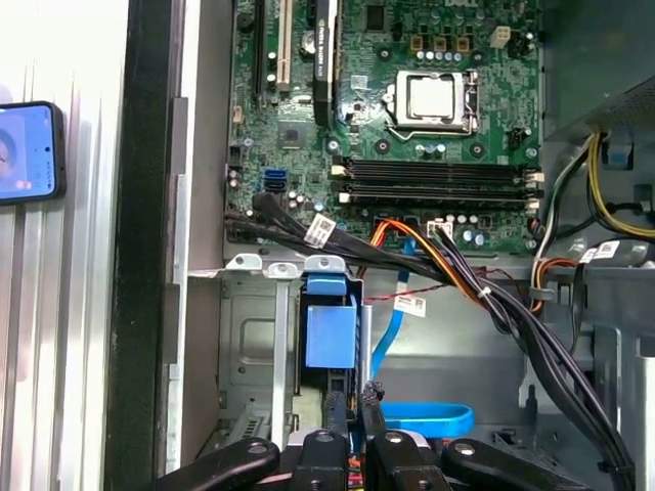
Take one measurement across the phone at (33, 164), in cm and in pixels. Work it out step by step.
Actual size ≈ 7.9 cm
Edge pixels: (33, 102), (33, 201)
Size in pixels = 201 − 102 = 99 px
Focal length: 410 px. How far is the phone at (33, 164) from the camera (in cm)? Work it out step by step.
Distance = focal length × actual size ÷ size in pixels = 410 × 7.9 ÷ 99 = 32.7 cm
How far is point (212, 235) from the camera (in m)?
0.280
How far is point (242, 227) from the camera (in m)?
0.269
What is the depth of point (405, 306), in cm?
27.1
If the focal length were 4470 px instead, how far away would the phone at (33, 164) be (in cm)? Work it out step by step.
Distance = focal length × actual size ÷ size in pixels = 4470 × 7.9 ÷ 99 = 356.7 cm
